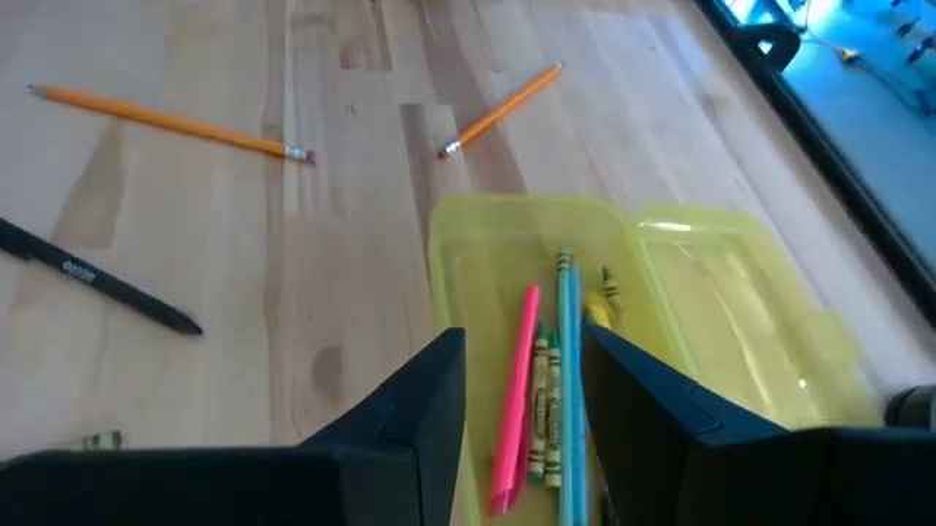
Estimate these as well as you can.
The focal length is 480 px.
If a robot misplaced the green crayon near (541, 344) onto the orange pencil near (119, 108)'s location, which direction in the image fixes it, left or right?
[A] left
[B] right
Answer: B
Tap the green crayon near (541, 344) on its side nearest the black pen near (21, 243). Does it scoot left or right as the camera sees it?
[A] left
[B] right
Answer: B
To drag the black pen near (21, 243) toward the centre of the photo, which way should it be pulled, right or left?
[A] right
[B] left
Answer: A
